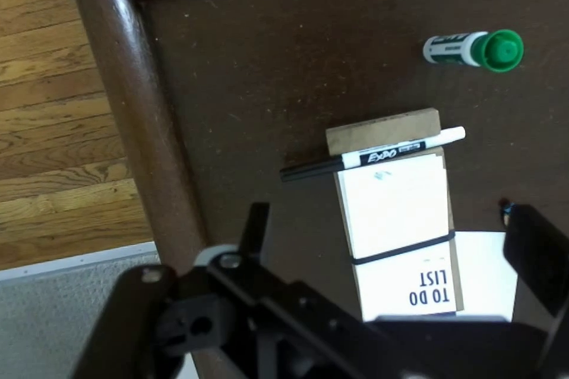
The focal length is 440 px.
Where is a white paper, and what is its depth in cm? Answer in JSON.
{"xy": [392, 190], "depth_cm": 31.6}
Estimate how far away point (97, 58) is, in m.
0.289
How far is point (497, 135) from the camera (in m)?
0.325
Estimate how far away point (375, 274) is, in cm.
33.2
